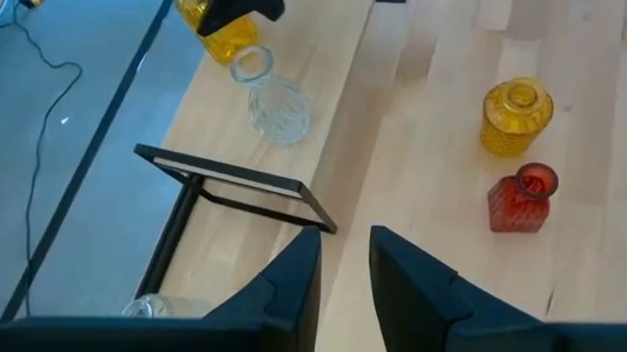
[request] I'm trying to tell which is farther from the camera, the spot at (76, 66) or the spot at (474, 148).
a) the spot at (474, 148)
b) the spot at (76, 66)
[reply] b
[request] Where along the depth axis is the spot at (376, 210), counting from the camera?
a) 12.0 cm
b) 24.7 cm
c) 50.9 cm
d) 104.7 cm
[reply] c
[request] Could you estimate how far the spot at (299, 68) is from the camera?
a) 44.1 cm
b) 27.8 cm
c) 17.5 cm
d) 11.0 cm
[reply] a
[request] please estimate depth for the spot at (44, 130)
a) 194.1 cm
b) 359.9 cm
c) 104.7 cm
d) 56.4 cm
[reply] a
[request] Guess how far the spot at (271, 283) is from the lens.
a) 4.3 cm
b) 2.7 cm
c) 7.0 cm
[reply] c
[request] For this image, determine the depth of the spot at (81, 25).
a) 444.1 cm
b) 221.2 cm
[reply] b
